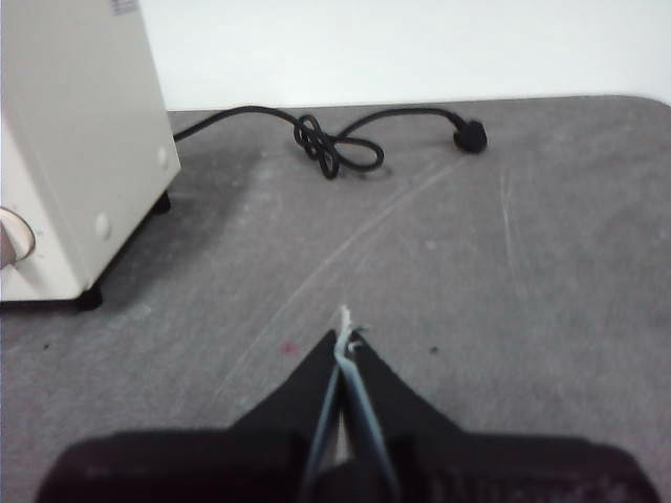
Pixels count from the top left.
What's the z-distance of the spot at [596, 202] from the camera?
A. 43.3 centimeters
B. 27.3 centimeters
A. 43.3 centimeters
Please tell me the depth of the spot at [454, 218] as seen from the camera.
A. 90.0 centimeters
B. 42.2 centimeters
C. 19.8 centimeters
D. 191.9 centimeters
B. 42.2 centimeters
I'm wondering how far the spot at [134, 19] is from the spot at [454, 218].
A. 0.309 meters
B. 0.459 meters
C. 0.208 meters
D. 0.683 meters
A. 0.309 meters
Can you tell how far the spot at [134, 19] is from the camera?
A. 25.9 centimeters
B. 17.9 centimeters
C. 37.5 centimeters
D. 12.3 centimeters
C. 37.5 centimeters
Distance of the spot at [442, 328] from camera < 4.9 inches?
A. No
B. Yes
A. No
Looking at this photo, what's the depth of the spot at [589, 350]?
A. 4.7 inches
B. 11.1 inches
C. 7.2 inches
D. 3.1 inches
B. 11.1 inches
